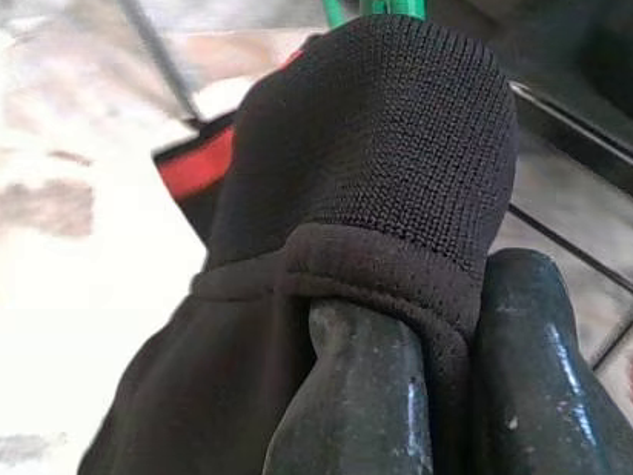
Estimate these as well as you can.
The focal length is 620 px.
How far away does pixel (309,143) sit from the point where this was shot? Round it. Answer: I'd estimate 0.10m.
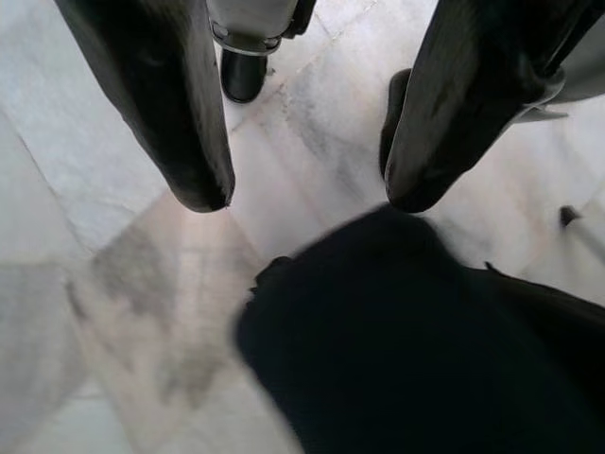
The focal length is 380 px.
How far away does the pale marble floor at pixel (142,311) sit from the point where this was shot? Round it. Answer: I'd estimate 0.61m.
